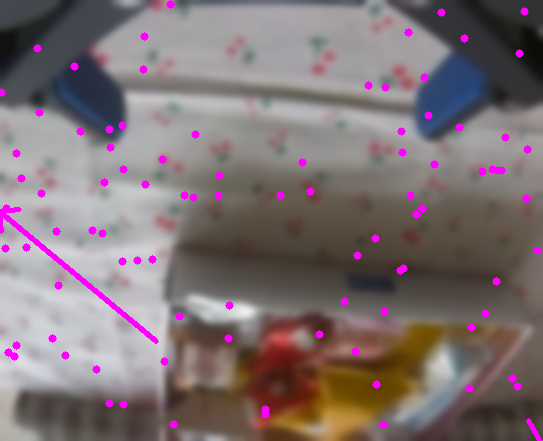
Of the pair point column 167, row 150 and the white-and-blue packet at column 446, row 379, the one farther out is the white-and-blue packet at column 446, row 379.
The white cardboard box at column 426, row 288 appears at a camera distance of 12.3in.
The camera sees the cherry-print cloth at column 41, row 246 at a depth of 11.6in.
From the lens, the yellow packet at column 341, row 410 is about 12.5in away.
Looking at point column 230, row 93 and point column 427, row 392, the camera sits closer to point column 230, row 93.
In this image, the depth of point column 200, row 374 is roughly 12.5in.
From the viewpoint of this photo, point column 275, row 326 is 11.6in away.
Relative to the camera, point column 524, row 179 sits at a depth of 11.3in.
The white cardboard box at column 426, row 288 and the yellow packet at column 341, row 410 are 4.0in apart.
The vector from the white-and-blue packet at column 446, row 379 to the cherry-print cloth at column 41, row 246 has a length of 11.3in.
